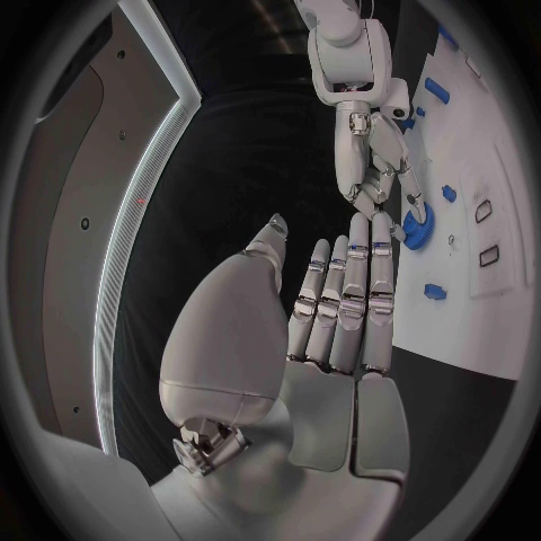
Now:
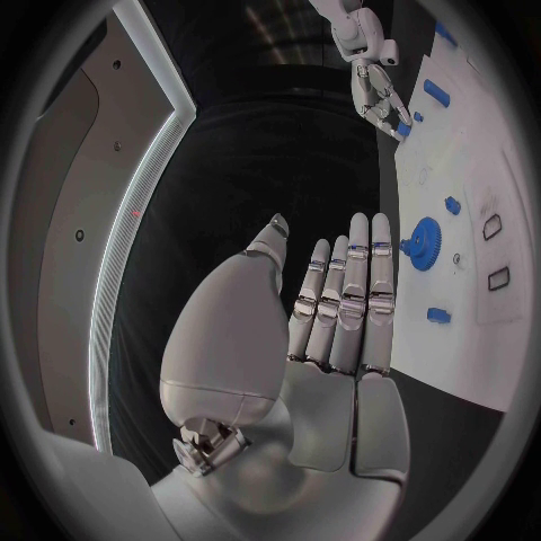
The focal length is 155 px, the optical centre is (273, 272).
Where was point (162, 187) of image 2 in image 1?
[167, 175]
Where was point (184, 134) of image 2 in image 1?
[188, 123]
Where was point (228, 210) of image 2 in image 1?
[234, 197]
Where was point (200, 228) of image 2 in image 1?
[206, 214]
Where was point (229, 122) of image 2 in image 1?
[234, 111]
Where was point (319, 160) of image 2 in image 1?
[324, 150]
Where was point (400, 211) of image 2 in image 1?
[402, 199]
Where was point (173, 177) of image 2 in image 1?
[178, 165]
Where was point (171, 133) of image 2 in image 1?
[176, 122]
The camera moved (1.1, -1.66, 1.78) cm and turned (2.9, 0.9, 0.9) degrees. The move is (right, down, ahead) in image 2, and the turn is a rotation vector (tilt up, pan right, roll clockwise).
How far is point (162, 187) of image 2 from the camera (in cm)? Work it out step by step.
Match in image 1: (167, 175)
Lens distortion: too large to triangulate
Depth by eye ~ 103.3 cm
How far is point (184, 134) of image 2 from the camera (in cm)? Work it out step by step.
Match in image 1: (188, 123)
Lens distortion: too large to triangulate
Depth by eye ~ 117.2 cm
